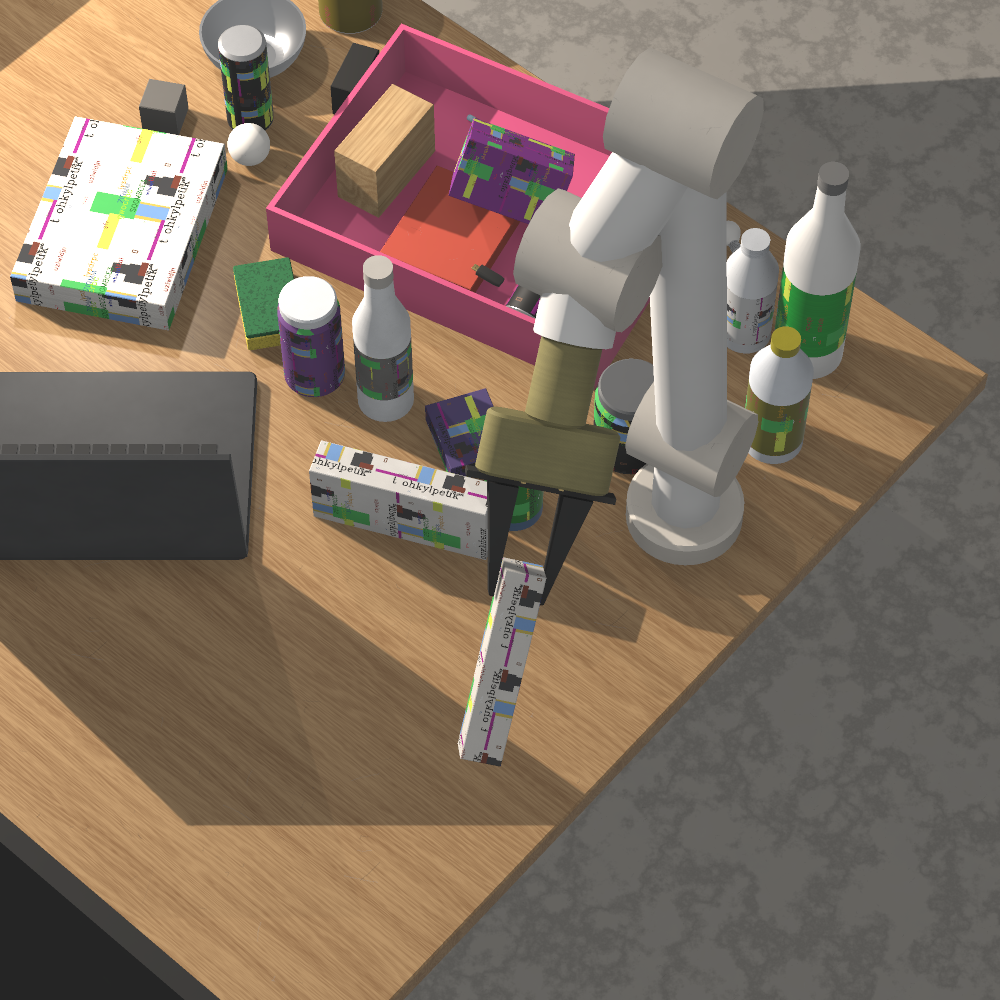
The camera sees the can @ <245, 76> at a depth of 321 cm.
Behind the box @ <501, 662>, at a greater camera distance, sits the plug @ <488, 275>, by 58 cm.
Of point <533, 204> and point <677, 826>, the one in front from the camera's view is point <533, 204>.
The straight-line distance between the can @ <245, 76> and the plug @ <488, 275> is 35 cm.
Relative to the camera, point <218, 258> sits at a depth of 321 cm.
Between point <489, 113> and point <698, 36>, the one lying at greater depth is point <698, 36>.
Point <351, 477> is at a depth of 295 cm.
